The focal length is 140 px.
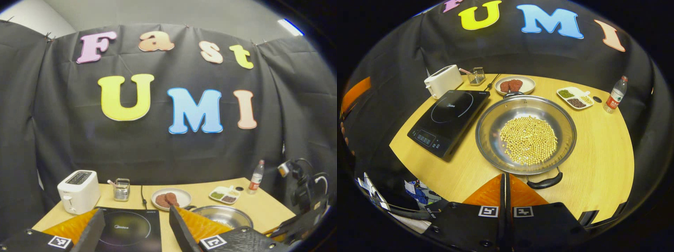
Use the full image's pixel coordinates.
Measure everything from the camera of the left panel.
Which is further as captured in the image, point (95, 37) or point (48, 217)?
point (95, 37)

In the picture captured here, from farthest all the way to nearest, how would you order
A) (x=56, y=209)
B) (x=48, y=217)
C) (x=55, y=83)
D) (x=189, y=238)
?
(x=55, y=83)
(x=56, y=209)
(x=48, y=217)
(x=189, y=238)

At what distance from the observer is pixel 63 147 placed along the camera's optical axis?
2.522 ft

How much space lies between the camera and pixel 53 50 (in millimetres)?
719

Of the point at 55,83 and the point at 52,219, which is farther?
the point at 55,83

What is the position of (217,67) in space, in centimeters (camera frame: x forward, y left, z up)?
(93.3, -38.2, 48.8)

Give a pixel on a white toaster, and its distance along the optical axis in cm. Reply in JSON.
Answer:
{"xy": [78, 191], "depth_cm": 43.2}

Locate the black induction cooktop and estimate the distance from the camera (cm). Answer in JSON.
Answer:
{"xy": [129, 240], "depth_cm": 30.1}

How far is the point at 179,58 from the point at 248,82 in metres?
0.59

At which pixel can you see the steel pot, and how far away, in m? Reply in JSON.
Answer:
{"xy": [224, 215], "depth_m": 0.480}

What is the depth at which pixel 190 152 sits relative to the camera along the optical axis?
0.91 meters

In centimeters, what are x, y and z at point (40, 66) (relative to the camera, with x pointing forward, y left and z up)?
(69.7, 96.6, 60.5)

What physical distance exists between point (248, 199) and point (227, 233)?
818 millimetres

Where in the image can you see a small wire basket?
(121, 189)

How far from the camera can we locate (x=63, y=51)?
741mm

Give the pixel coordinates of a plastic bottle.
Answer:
(256, 177)

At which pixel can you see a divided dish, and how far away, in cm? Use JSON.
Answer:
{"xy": [224, 194], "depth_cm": 70.7}

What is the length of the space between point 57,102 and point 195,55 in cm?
104.6

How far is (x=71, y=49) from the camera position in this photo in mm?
752

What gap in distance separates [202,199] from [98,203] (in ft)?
1.89

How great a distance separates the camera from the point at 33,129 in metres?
0.66

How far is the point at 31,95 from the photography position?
2.122 feet

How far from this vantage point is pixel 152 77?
855mm
